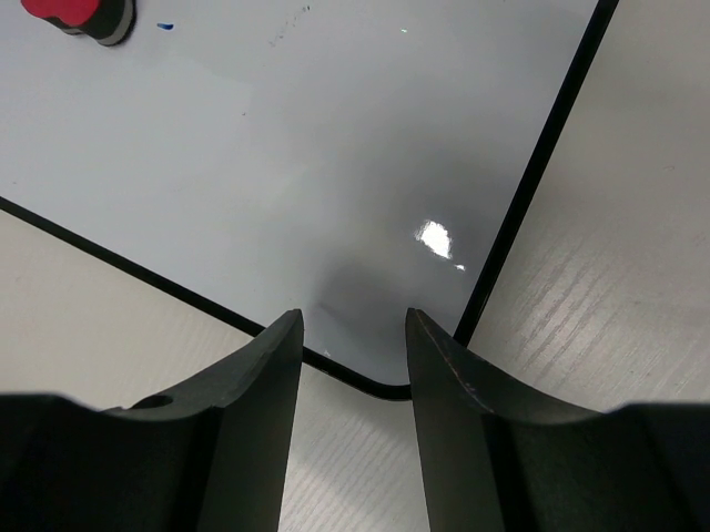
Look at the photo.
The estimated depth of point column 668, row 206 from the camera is 13.2 centimetres.
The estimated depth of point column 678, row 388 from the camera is 13.3 centimetres.
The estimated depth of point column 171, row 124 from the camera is 19.0 centimetres.
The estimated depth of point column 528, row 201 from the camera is 14.6 centimetres.
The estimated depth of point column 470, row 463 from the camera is 7.2 centimetres.
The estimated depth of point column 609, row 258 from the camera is 13.7 centimetres.
